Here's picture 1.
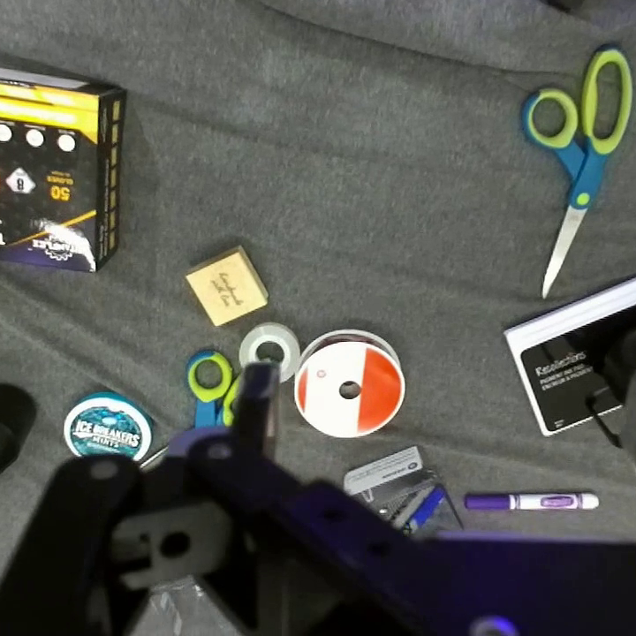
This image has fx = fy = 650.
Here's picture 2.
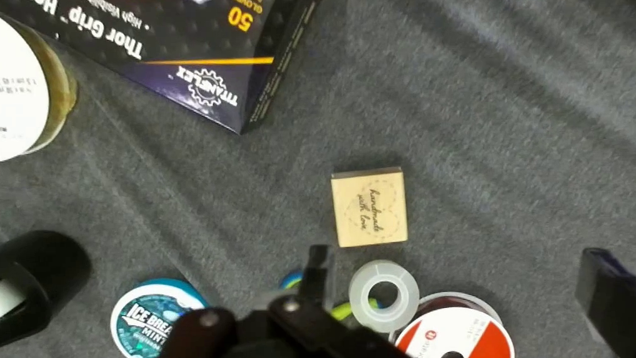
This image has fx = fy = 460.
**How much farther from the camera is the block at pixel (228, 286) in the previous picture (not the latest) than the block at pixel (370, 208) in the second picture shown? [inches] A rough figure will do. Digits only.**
8

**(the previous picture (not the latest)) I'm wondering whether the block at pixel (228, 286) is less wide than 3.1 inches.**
Yep.

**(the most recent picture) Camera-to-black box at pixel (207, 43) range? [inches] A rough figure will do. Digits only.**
10

